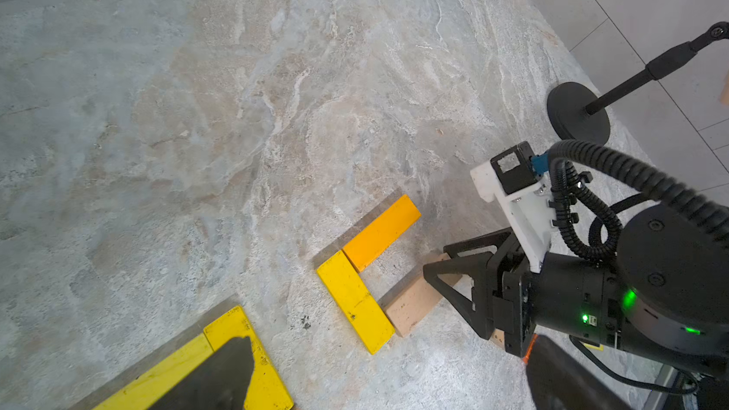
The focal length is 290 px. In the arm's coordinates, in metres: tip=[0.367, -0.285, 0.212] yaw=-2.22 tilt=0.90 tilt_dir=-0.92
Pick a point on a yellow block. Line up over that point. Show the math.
Yellow block: pixel (339, 277)
Where the gripper would land: (323, 320)
Error right in the image ~ 0.011 m
Error up in the image ~ 0.035 m
Image right, in the arm's axes = (cos(yaw), sin(yaw)) = (cos(-2.22), sin(-2.22)) = (-0.605, -0.797)
Image up, in the arm's axes = (-sin(yaw), cos(yaw)) = (0.797, -0.605)
Move = error right * image right + error up * image up = 0.011 * (-0.605, -0.797) + 0.035 * (0.797, -0.605) = (0.021, -0.030) m
Goal = tip + move = (0.367, -0.285) + (0.021, -0.030) = (0.388, -0.315) m
Distance to move = sqrt(0.021**2 + (-0.030)**2) = 0.037 m
Already lined up (within 0.02 m)? 0.037 >= 0.02, so no
